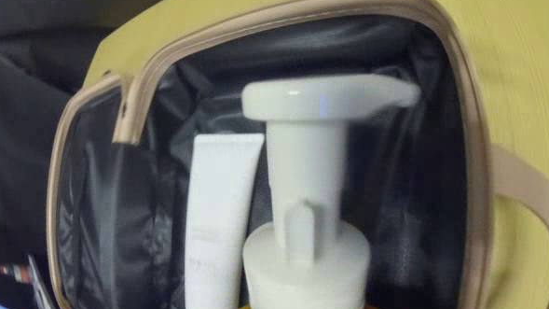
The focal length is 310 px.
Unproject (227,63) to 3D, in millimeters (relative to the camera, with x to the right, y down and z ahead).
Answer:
(-35, -77, 218)

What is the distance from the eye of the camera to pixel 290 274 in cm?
7.7

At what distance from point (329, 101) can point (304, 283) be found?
0.173ft

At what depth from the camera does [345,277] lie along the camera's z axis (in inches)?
2.98

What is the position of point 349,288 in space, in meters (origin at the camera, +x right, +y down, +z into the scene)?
(0.021, 0.042, 0.075)

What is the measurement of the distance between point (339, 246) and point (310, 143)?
0.036m

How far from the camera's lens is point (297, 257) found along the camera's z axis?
0.076 metres

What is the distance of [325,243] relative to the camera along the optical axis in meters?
0.079

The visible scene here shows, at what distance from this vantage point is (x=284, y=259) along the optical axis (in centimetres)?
7.9

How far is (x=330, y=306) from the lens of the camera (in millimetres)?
74

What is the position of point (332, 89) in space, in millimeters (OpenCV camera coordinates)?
(12, -16, 63)

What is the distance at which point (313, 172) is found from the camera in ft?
0.233

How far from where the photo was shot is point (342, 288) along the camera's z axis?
7.4 cm

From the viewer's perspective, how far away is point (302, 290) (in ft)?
0.242
